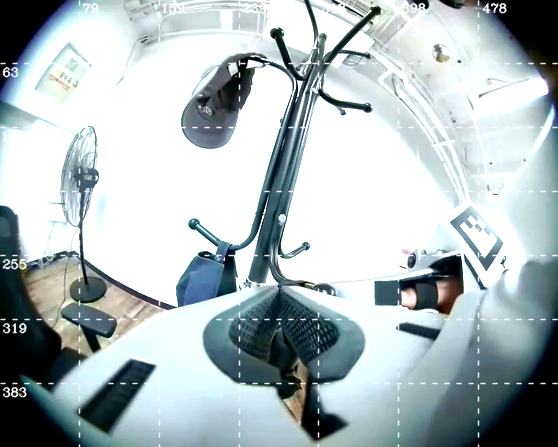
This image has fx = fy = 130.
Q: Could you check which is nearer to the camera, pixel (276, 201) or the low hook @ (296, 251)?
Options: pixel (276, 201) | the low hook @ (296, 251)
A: pixel (276, 201)
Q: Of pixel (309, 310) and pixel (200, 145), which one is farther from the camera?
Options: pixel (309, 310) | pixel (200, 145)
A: pixel (200, 145)
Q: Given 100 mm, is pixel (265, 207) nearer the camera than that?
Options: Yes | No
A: No
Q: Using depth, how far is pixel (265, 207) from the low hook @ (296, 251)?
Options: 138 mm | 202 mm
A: 138 mm
